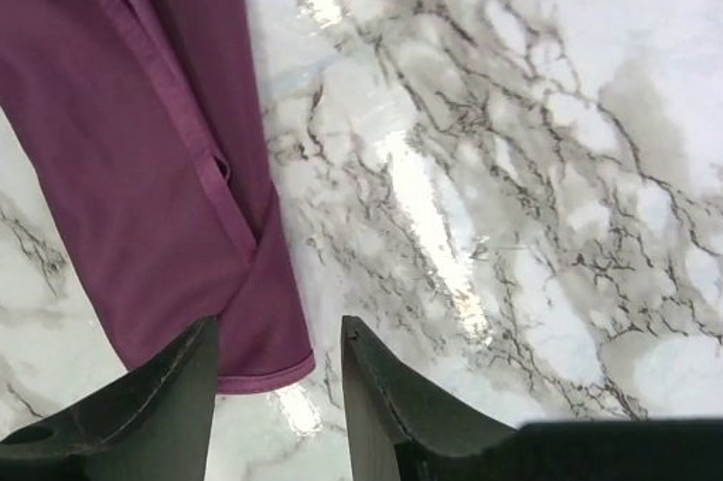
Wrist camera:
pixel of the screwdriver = no screwdriver in view
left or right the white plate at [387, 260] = not in view
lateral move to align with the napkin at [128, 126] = 56mm left
